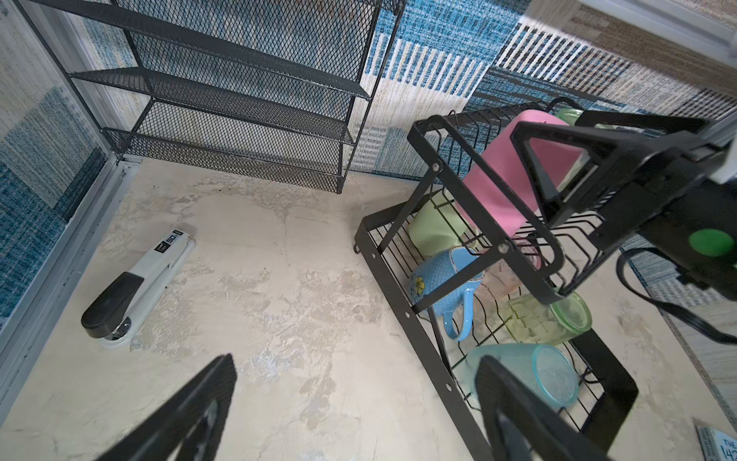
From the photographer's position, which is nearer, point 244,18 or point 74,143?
point 244,18

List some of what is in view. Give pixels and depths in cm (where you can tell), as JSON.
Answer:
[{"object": "opaque pink cup", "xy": [503, 175]}, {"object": "stapler", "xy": [136, 286], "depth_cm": 30.9}, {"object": "pale green mug", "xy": [435, 228], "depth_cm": 43.5}]

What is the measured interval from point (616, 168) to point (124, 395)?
487mm

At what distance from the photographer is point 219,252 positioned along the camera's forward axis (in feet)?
1.326

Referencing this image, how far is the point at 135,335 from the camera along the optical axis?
32.2cm

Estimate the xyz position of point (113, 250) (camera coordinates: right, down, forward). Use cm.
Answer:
(-34.6, 3.5, 36.8)

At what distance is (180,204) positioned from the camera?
0.431 metres

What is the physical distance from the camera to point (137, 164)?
17.73 inches

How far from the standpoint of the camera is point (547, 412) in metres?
0.066

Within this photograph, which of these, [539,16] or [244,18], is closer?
[244,18]

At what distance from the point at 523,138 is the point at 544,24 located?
33.1 cm

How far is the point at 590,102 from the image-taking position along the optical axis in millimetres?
503

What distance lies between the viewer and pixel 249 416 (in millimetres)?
311

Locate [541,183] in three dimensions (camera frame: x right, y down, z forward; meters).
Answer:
(0.138, -0.028, 0.191)

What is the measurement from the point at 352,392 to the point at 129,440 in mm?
339

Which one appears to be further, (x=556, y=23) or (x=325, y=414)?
(x=556, y=23)

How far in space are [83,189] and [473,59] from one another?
671 millimetres

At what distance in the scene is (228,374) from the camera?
92 millimetres
